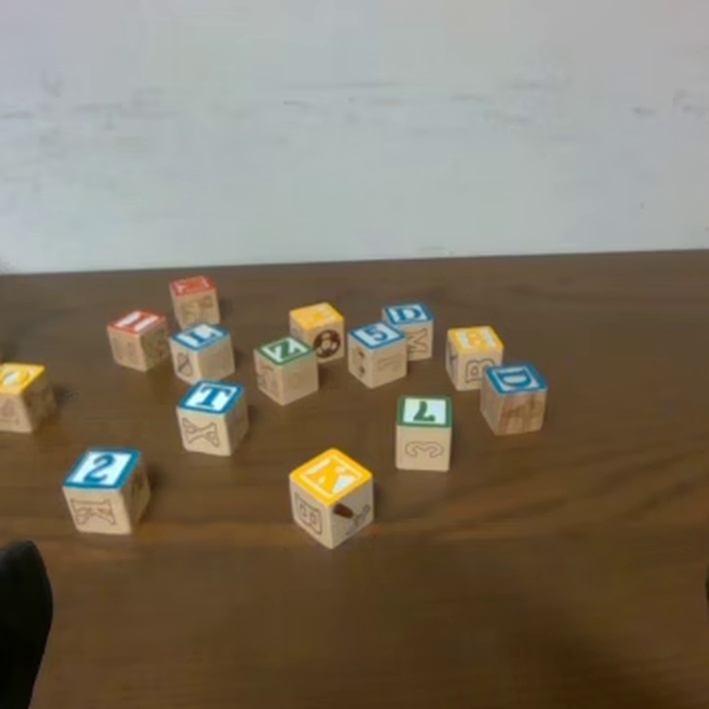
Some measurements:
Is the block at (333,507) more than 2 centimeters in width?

yes

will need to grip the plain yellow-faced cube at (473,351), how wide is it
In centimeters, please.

4 centimeters

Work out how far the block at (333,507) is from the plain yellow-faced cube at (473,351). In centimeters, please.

16 centimeters

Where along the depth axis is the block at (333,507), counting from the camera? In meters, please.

0.30 meters

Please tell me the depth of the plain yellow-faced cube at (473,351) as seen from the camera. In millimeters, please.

419 millimeters

